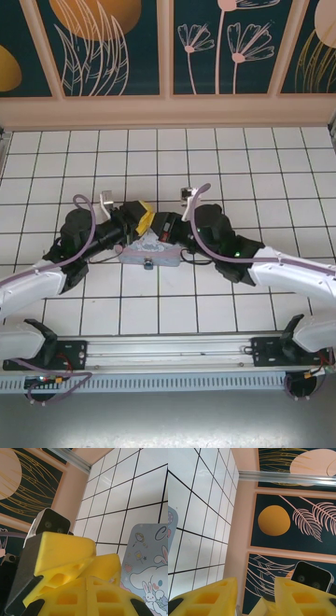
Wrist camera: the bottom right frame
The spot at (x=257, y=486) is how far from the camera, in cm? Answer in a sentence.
The z-distance from the camera to the spot at (x=257, y=486) is 81.7 centimetres.
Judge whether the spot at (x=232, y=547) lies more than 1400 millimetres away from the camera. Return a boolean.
false
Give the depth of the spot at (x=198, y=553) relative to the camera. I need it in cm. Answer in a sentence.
The spot at (x=198, y=553) has a depth from the camera of 41.4 centimetres.
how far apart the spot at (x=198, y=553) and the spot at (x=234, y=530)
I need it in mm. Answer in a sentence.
The spot at (x=234, y=530) lies at a distance from the spot at (x=198, y=553) of about 353 millimetres.
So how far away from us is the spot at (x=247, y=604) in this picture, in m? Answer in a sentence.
The depth of the spot at (x=247, y=604) is 0.708 metres.
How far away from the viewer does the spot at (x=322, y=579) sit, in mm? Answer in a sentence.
The camera is separated from the spot at (x=322, y=579) by 157 millimetres.
